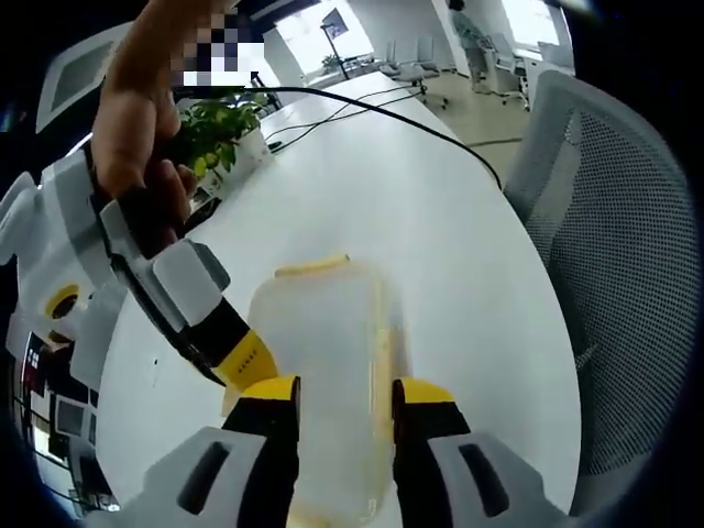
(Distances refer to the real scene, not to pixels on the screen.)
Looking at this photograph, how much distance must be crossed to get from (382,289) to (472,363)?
0.109 meters

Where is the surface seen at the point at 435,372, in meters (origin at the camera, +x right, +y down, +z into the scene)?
(0.068, 0.078, 0.161)

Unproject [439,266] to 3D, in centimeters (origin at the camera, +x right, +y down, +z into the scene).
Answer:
(8.8, -0.5, 21.2)

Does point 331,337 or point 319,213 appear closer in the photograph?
point 331,337

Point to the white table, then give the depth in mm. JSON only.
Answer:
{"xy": [462, 264], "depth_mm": 203}

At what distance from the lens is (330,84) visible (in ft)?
7.449

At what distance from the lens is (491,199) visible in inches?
9.10

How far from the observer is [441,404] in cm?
7.5

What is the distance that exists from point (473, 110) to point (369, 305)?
2.953 m

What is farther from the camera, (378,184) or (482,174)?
(378,184)

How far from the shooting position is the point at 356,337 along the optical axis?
0.670 ft

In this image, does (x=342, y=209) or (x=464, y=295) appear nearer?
(x=464, y=295)

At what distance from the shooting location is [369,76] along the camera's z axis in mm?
1076

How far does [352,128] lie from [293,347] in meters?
0.528

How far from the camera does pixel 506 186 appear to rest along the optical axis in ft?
0.734

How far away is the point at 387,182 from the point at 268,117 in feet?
5.114

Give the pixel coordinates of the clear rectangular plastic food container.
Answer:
(319, 363)

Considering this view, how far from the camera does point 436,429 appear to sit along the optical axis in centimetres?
6.1

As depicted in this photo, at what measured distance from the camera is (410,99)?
0.528 m
